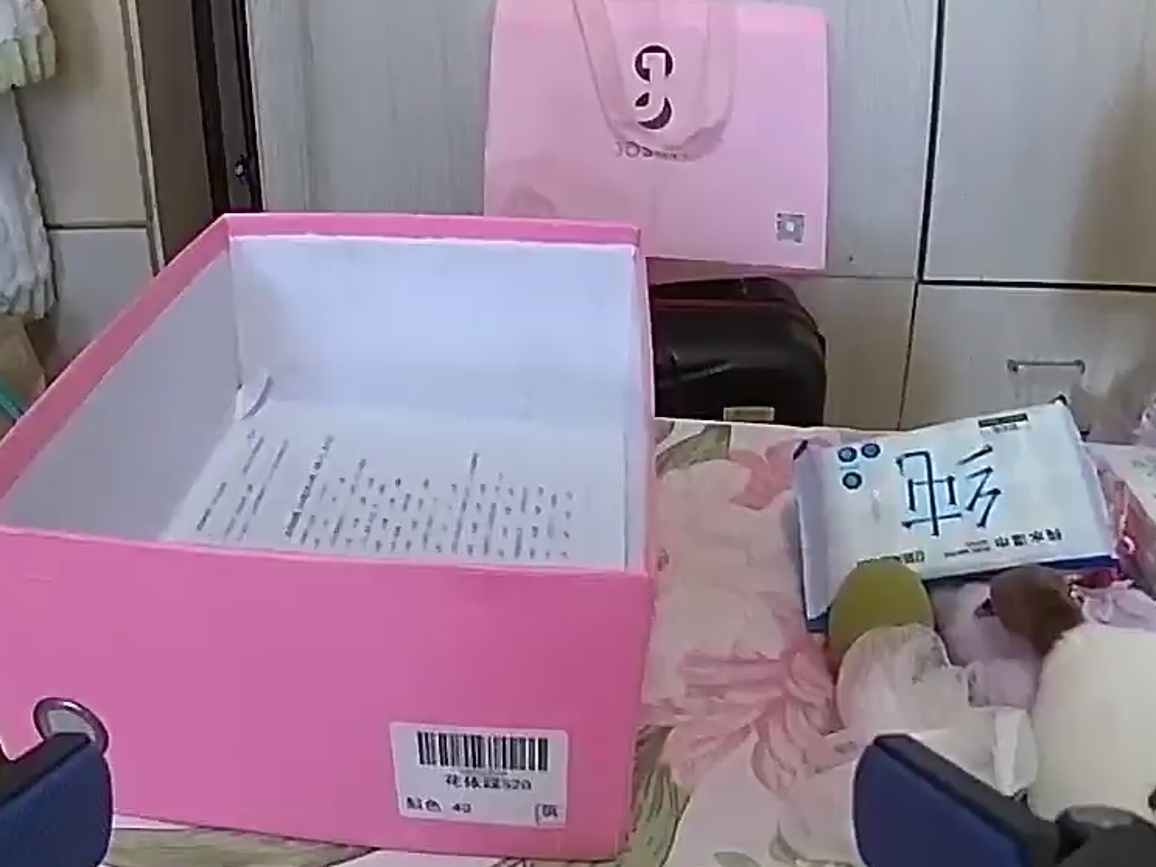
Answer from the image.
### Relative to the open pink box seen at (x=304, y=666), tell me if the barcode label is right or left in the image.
Right

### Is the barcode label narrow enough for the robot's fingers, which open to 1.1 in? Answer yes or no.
No

